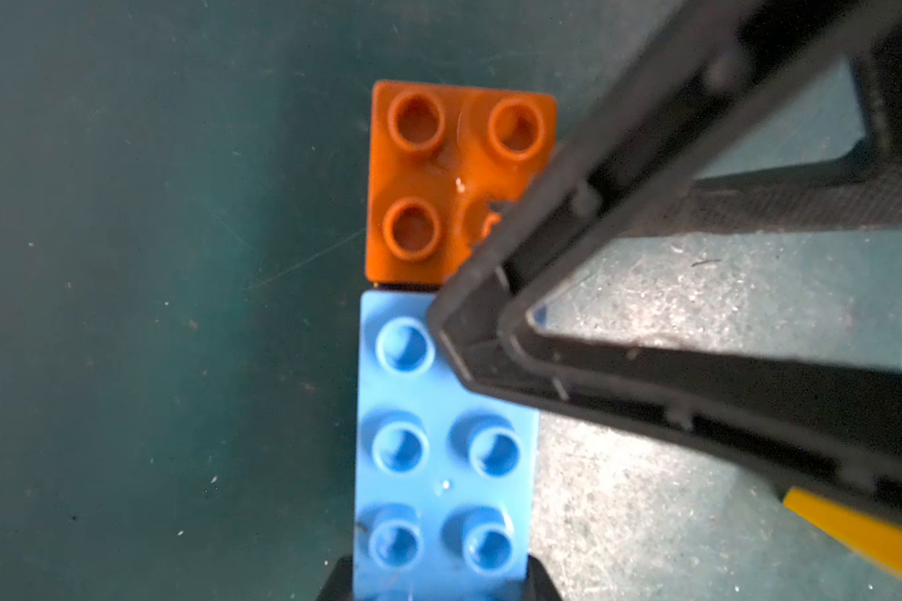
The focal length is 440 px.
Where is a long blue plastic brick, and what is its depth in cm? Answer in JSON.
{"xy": [448, 443], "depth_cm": 8.3}
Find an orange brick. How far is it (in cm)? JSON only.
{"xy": [461, 142], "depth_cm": 8.3}
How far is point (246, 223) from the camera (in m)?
0.12
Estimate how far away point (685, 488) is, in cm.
13.8
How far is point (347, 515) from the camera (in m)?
0.13
